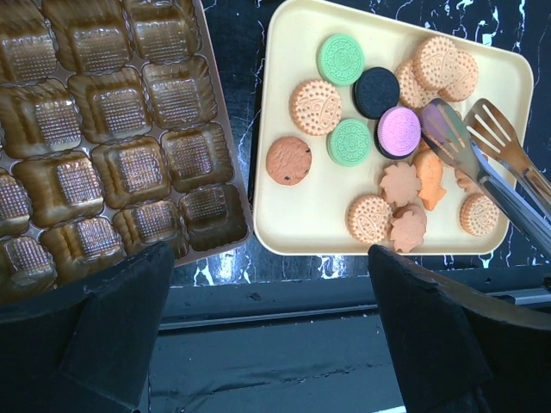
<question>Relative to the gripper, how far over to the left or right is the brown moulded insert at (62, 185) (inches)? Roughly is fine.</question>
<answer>Left: 6in.</answer>
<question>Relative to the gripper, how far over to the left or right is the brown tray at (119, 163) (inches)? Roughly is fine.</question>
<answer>Left: 5in.</answer>
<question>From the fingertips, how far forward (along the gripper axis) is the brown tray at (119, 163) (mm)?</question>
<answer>About 105mm.</answer>
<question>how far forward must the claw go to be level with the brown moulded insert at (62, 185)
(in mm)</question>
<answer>About 88mm.</answer>
